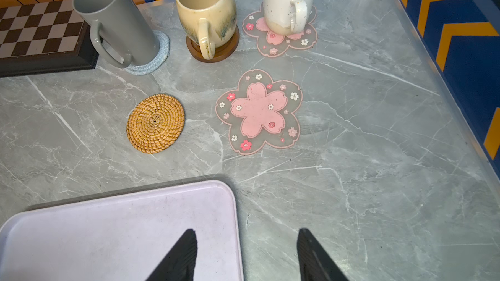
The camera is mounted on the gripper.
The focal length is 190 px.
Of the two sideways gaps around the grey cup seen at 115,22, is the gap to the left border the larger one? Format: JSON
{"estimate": "no"}
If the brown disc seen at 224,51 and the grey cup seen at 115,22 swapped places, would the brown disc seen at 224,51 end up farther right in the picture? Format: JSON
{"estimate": "no"}
